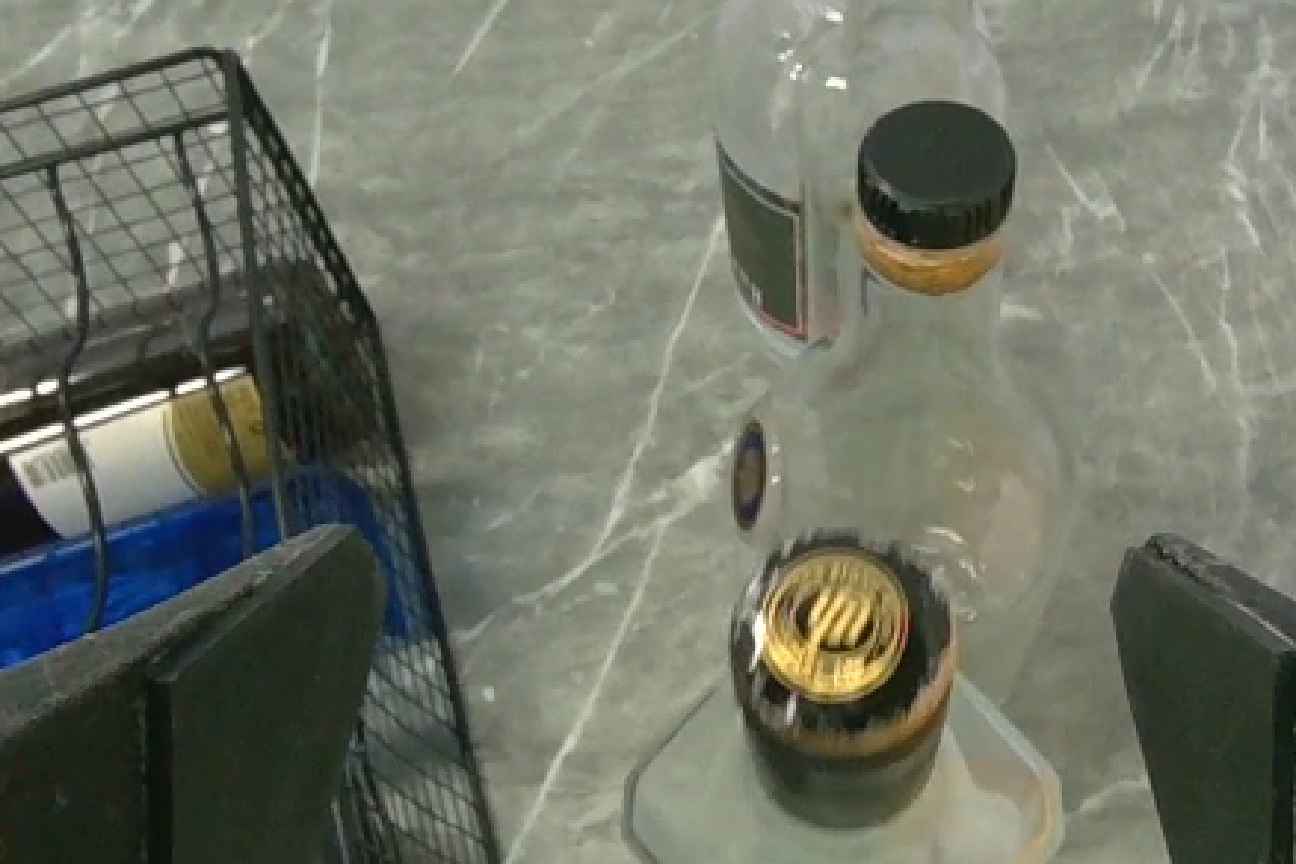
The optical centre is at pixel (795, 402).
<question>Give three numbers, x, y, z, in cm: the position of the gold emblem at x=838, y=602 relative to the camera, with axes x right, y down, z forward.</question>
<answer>(0.6, 2.5, 16.4)</answer>
